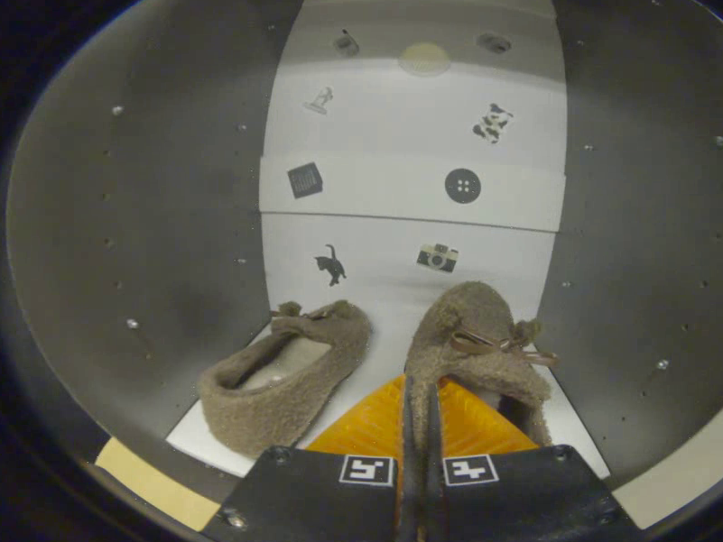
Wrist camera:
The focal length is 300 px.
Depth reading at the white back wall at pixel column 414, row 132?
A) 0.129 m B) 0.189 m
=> A
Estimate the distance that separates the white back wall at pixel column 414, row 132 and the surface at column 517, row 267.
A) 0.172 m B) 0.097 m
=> B
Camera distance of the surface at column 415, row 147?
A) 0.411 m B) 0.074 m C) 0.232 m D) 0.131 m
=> D
